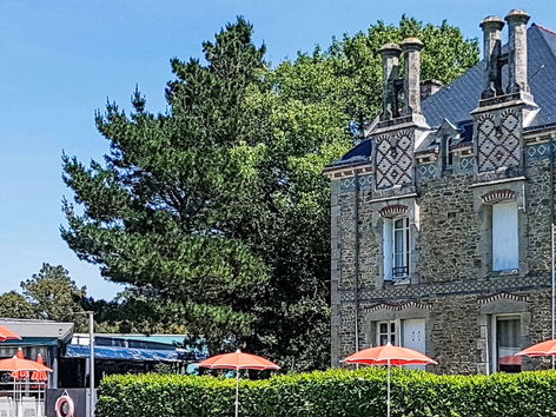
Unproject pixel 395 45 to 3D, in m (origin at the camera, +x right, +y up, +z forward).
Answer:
(3.21, 4.48, 32.84)

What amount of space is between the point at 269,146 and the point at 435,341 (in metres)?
12.7

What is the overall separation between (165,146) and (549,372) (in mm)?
17183

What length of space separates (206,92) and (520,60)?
13387 mm

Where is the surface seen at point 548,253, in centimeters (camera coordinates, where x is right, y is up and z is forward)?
(629, -106, 2801)

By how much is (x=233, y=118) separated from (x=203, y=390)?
13.4 metres

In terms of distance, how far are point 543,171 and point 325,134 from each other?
40.1ft

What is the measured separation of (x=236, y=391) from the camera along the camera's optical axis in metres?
27.7

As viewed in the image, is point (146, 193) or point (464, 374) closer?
point (464, 374)

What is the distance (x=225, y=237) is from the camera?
39.0 m

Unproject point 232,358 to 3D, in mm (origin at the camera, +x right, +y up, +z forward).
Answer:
(-1021, -3381, 26831)

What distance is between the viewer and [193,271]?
35313mm

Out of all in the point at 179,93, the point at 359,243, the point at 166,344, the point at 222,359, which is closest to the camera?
the point at 222,359

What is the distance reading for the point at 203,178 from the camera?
1456 inches

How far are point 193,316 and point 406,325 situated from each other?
24.3 ft

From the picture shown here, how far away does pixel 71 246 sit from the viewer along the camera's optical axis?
36023 mm

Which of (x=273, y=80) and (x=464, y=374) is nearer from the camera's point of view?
(x=464, y=374)

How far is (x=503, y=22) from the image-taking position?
29.8 m

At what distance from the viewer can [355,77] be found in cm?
4412

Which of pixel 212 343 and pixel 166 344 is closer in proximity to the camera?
pixel 212 343

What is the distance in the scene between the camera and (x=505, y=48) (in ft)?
105

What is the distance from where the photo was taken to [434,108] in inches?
1287

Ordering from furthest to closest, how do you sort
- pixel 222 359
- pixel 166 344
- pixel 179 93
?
pixel 166 344 → pixel 179 93 → pixel 222 359
